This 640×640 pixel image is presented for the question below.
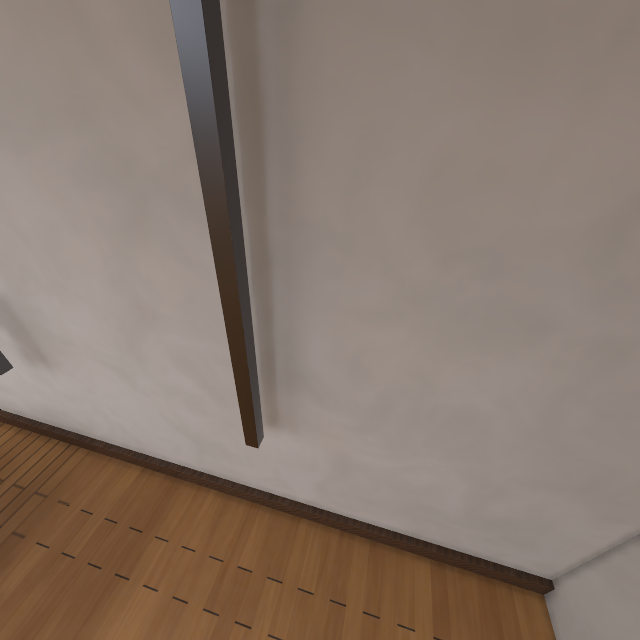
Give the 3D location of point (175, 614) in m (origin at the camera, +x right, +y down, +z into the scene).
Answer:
(-0.741, 1.509, 1.490)

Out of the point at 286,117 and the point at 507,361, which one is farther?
the point at 507,361

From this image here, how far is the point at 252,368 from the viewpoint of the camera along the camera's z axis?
989 millimetres

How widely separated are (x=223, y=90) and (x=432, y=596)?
7.756ft

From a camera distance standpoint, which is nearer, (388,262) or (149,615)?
(388,262)

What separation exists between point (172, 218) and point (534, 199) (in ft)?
3.177

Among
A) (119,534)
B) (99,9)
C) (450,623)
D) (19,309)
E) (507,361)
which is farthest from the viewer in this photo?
(119,534)

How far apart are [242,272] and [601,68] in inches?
32.17

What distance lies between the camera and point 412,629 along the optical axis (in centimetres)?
149.4

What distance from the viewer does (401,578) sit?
65.16 inches

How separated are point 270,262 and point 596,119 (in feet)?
2.588

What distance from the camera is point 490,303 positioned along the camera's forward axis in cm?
80.1

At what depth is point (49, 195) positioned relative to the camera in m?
0.970

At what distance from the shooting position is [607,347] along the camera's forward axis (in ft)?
2.589

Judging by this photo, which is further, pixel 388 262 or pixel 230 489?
pixel 230 489

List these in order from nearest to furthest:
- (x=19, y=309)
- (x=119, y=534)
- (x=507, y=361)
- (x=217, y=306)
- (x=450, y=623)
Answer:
(x=507, y=361), (x=217, y=306), (x=19, y=309), (x=450, y=623), (x=119, y=534)

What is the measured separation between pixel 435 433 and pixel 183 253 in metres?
1.151

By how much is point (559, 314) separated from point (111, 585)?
2408mm

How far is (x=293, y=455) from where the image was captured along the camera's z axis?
153.1cm

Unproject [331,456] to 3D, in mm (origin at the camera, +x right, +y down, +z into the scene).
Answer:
(57, 678, 1444)

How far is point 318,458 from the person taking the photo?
4.872ft

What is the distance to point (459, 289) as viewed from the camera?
801 mm

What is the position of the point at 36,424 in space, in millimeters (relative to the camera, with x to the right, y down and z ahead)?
(-2107, 777, 2160)
